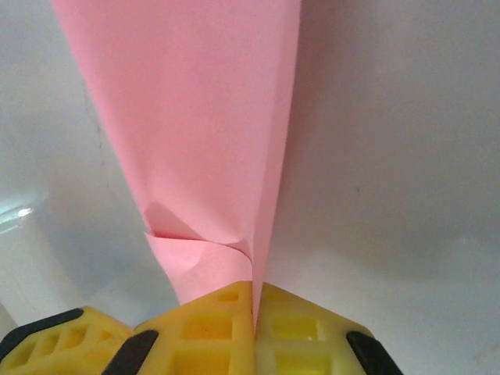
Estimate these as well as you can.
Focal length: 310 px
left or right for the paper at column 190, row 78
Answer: left
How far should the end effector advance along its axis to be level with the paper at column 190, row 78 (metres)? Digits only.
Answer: 0.028
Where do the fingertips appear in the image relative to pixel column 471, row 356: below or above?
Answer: above
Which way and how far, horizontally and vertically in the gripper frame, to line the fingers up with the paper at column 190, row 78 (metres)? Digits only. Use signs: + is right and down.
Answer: (-0.019, -0.060)
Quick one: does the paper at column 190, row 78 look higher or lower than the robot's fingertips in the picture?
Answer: higher
